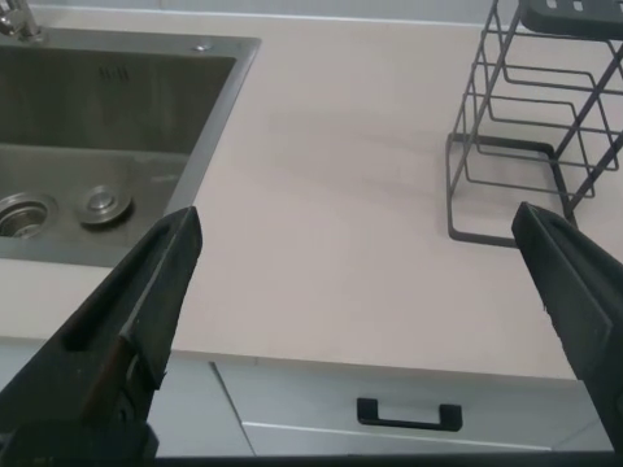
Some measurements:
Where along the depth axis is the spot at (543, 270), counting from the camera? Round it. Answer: 11 centimeters
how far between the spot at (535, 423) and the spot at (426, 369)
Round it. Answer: 23 centimeters
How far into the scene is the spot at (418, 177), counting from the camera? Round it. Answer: 46 centimeters
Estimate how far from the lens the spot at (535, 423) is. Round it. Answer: 45 centimeters
